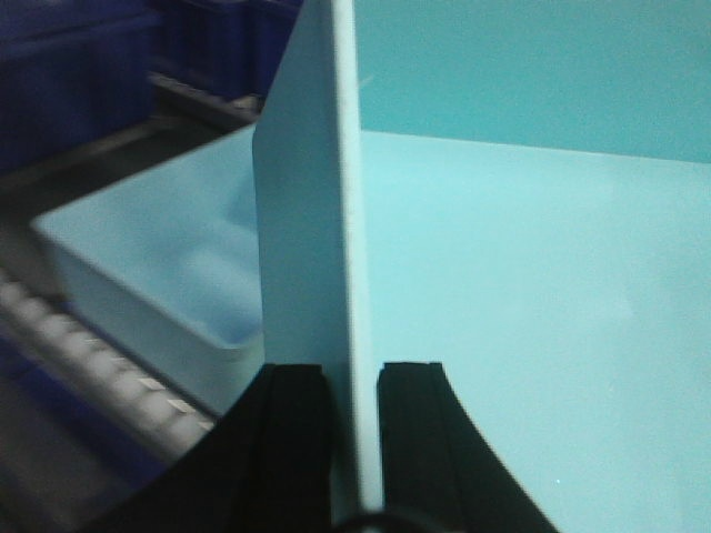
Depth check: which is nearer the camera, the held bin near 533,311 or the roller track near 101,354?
the held bin
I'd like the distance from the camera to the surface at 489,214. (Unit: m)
around 0.243 m
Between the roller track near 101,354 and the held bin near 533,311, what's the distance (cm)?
around 38.5 cm
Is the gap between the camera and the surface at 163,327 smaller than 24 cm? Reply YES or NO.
NO
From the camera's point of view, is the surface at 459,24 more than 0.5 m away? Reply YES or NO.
NO
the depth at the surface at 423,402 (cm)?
around 9.1 cm
